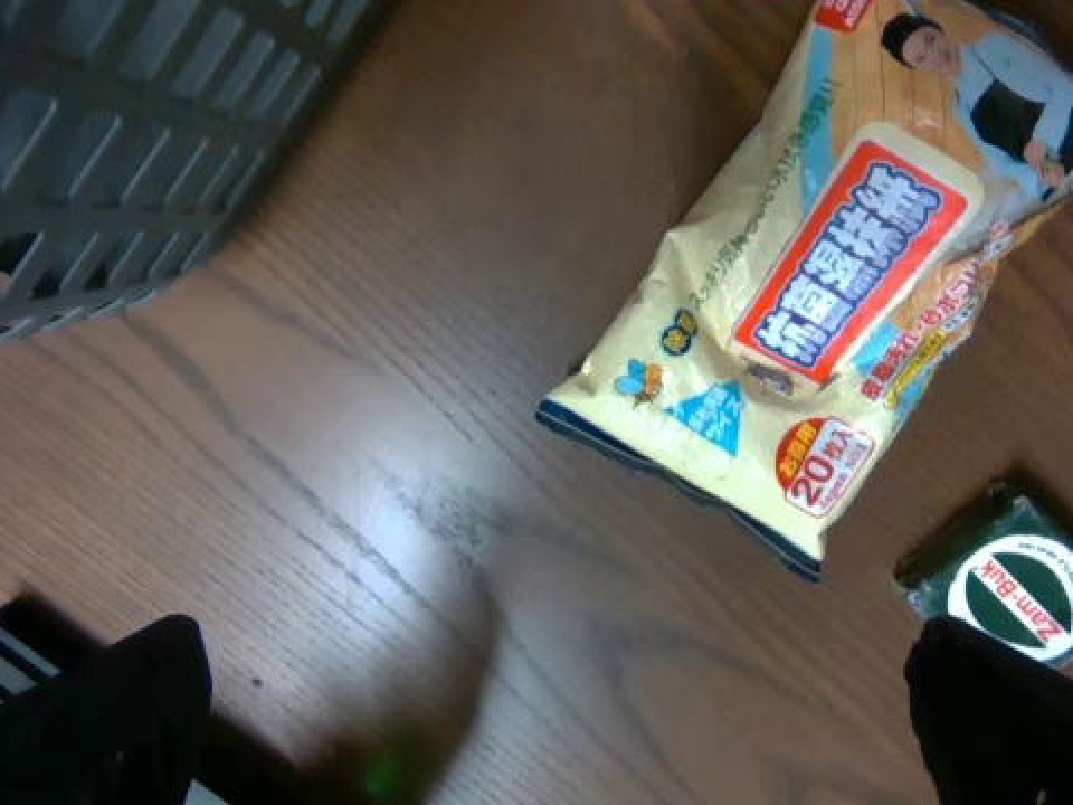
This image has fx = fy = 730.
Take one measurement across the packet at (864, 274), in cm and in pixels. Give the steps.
Actual size ≈ 11.0 cm
Endpoints: (718, 174), (961, 342)
Size in pixels = sqrt((961 - 718)^2 + (342 - 174)^2) = 295 px
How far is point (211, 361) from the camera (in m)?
0.33
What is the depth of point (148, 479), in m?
0.34
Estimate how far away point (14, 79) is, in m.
0.14
